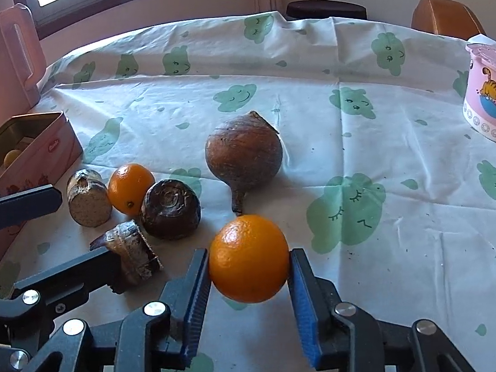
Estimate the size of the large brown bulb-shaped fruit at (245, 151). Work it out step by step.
True size ≈ 4.6 cm
Edge pixels: (221, 180), (269, 124)
Size in the image = √((269 - 221)² + (180 - 124)²) = 74 px
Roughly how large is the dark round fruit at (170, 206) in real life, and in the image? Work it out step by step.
True size ≈ 3.6 cm
Edge pixels: (170, 179), (170, 239)
Size in the image = 239 - 179 = 60 px
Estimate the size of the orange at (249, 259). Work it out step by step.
True size ≈ 3.2 cm
Edge pixels: (209, 259), (288, 259)
Size in the image = 288 - 209 = 79 px
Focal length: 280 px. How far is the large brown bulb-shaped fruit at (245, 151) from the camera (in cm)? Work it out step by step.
Distance from the camera = focal length × true size / size in the image = 280 × 4.6 / 74 = 17.4 cm
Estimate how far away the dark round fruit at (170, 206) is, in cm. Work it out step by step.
Distance from the camera = focal length × true size / size in the image = 280 × 3.6 / 60 = 16.8 cm
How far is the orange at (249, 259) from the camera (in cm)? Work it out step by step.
Distance from the camera = focal length × true size / size in the image = 280 × 3.2 / 79 = 11.3 cm
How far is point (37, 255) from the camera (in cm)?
15.9
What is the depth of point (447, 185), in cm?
16.9
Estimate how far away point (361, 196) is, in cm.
16.7
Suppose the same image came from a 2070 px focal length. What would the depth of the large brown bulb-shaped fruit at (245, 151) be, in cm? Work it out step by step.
Distance from the camera = focal length × true size / size in the image = 2070 × 4.6 / 74 = 128.7 cm
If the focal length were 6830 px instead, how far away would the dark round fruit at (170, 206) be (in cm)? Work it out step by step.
Distance from the camera = focal length × true size / size in the image = 6830 × 3.6 / 60 = 409.8 cm
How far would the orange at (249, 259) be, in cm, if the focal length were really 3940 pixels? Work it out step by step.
Distance from the camera = focal length × true size / size in the image = 3940 × 3.2 / 79 = 159.6 cm
